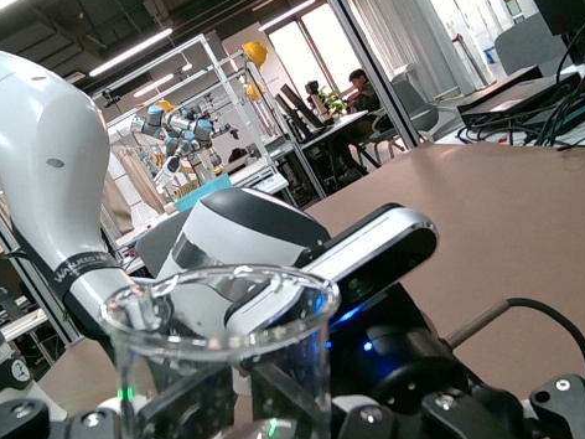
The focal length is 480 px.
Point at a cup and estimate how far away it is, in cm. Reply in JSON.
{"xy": [222, 346], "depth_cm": 9.4}
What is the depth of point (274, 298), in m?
0.131
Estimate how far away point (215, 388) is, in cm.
9.5
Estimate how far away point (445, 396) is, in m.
0.106
